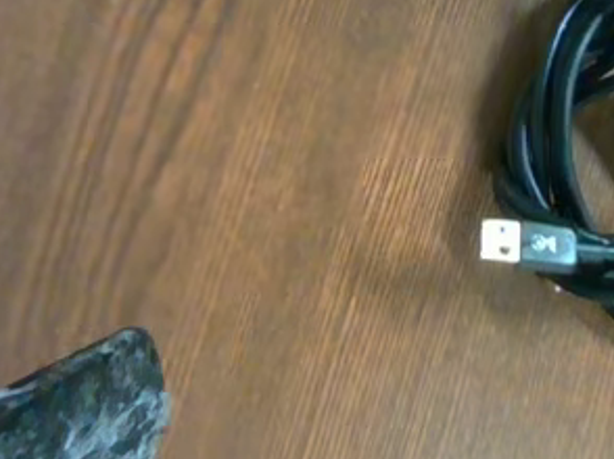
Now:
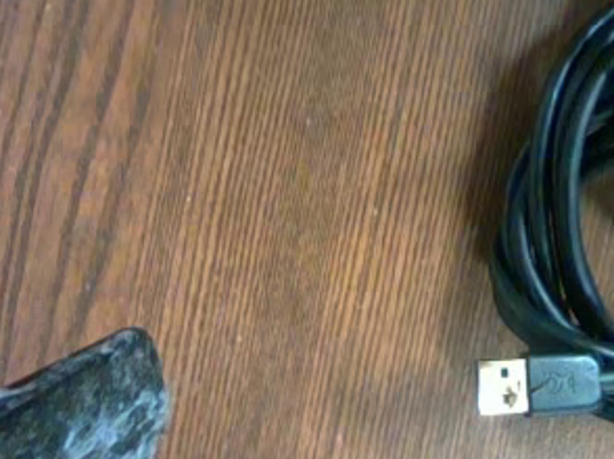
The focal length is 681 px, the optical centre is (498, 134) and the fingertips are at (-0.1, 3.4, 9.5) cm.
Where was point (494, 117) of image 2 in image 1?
[508, 55]
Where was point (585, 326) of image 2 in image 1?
[568, 219]
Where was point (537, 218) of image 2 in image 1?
[537, 129]
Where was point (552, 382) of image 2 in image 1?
[539, 242]
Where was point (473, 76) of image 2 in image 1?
[494, 18]
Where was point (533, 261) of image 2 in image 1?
[530, 163]
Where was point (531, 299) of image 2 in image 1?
[525, 190]
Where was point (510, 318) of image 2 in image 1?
[507, 202]
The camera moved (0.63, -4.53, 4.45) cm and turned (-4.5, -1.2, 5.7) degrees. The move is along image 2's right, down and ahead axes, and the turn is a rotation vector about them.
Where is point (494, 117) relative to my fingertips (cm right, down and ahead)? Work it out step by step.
In image 1: (508, 55)
Lens distortion: small
Without the rotation = (508, 55) rotated by (4.5, 1.2, -5.7) degrees = (512, -1)
Disparity in y = -1 - 117 = -118 px
Pixels from centre = -1 - 134 = -135 px
Depth = (focal length · move down - pixels from centre · move ahead) / disparity = (681 · (-4.53) - (-135) · 4.45) / (-118) = (-3084.93 - (-600.75)) / (-118) = -2484.18 / (-118) = 21.1 cm
Right of the camera = (x - centre x) · depth / focal length = (494 - 498) · 21.1 / 681 = -0.1 cm
Down from the camera = (y - centre y) · depth / focal length = (117 - 134) · 21.1 / 681 = -0.5 cm
Offset = (right, down, depth) - fingertips = (-0.1, -0.5, 21.1) - (-0.1, 3.4, 9.5) = (0.0, -3.9, 11.6) cm
If I closed now, would that point be between the fingertips? no
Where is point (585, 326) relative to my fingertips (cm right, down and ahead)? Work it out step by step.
In image 1: (568, 219)
Lens distortion: small
Without the rotation = (568, 219) rotated by (4.5, 1.2, -5.7) degrees = (587, 157)
Disparity in y = 157 - 326 = -169 px
Pixels from centre = 157 - 134 = 23 px
Depth = (focal length · move down - pixels from centre · move ahead) / disparity = (681 · (-4.53) - 23 · 4.45) / (-169) = (-3084.93 - 102.35) / (-169) = -3187.28 / (-169) = 18.9 cm
Right of the camera = (x - centre x) · depth / focal length = (585 - 498) · 18.9 / 681 = 2.4 cm
Down from the camera = (y - centre y) · depth / focal length = (326 - 134) · 18.9 / 681 = 5.3 cm
Offset = (right, down, depth) - fingertips = (2.4, 5.3, 18.9) - (-0.1, 3.4, 9.5) = (2.5, 1.9, 9.4) cm
If I closed now, would that point be between the fingertips? no
